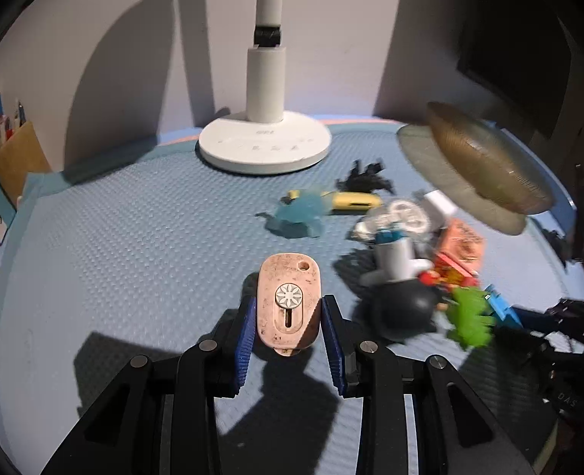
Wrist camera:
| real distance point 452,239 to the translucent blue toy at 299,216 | 12.8 cm |
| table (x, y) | 130,231 |
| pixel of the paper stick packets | Not in this picture |
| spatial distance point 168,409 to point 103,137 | 36.6 cm |
